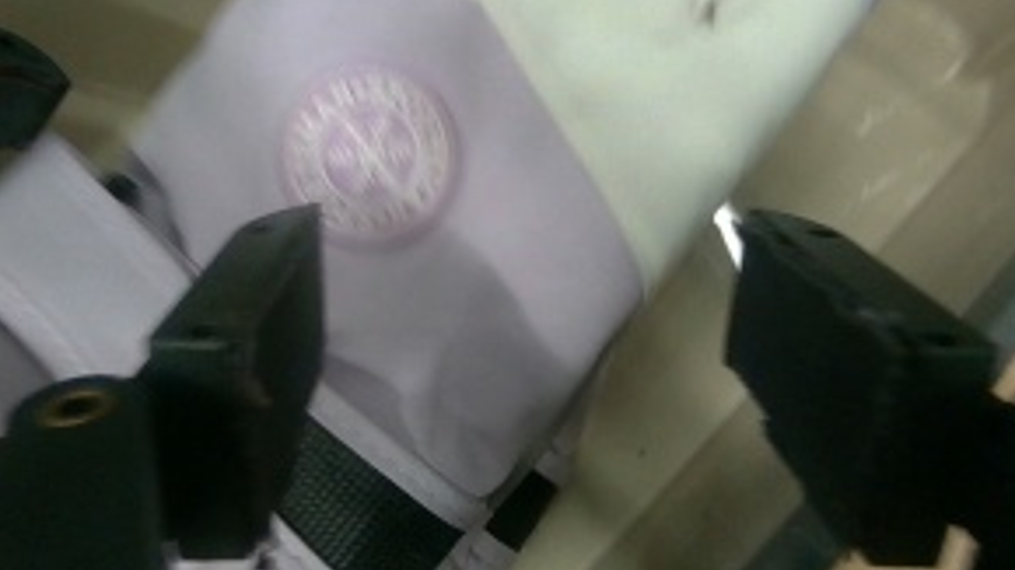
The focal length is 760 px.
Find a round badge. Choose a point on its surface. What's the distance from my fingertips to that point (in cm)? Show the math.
Where the fingertips would meet: at (513, 274), depth ~ 11.2 cm
Round badge: at (369, 134), depth ~ 12.4 cm
Ahead = object depth - fingertip depth = 12.4 - 11.2 = 1.2 cm
Right of the fingertips ~ -2.3 cm
Down from the fingertips ~ -2.2 cm
Straight-line distance = sqrt(ahead**2 + right**2 + down**2) = sqrt(1.2**2 + (-2.3)**2 + (-2.2)**2) = 3.4 cm
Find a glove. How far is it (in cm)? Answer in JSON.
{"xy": [530, 33], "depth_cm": 12.8}
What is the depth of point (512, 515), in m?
0.14
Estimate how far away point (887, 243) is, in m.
0.18
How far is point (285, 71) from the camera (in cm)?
12.8
